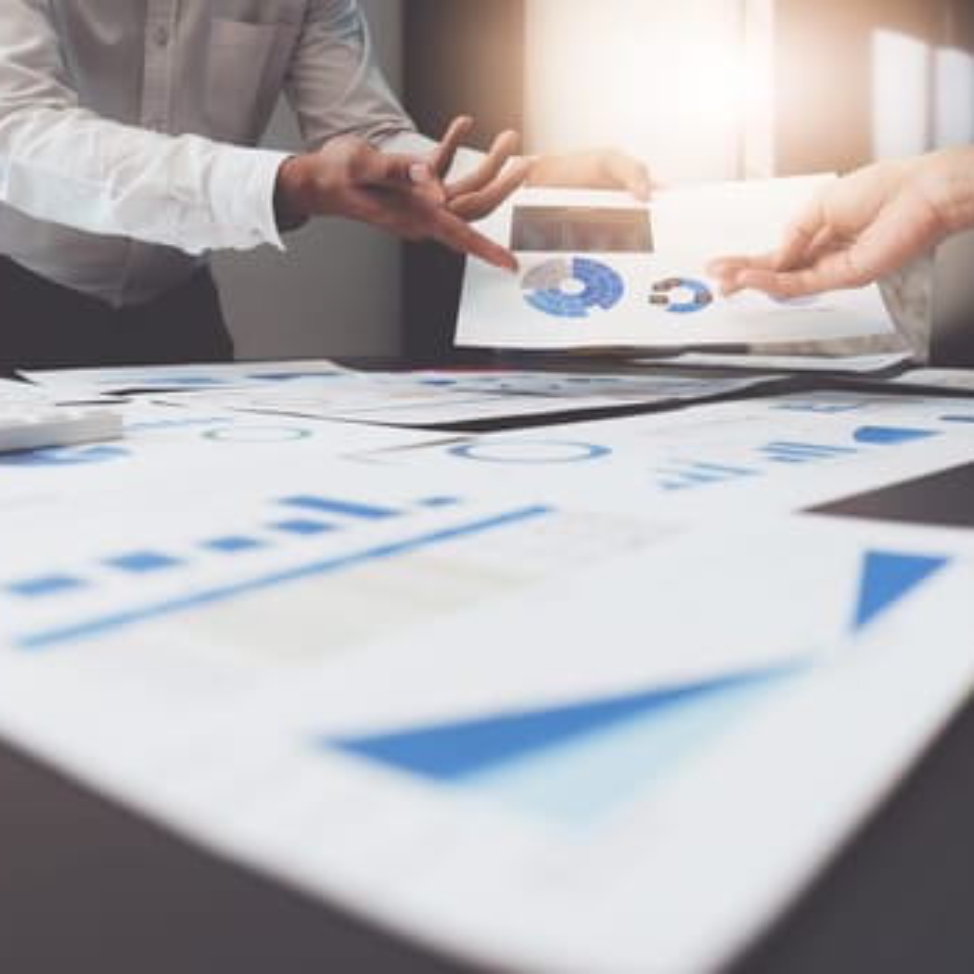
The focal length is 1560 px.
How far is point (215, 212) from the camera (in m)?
1.05
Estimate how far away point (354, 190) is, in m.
0.99
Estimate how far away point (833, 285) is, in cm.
102.7
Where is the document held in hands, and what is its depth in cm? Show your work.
Position in the image: (647, 271)
Endpoints: (468, 271), (875, 288)
Size in pixels = √((875 − 468)² + (288 − 271)²) = 407 px
Actual size ≈ 27.0 cm
Distance = focal length × actual size ÷ size in pixels = 1560 × 27.0 ÷ 407 = 103.5 cm
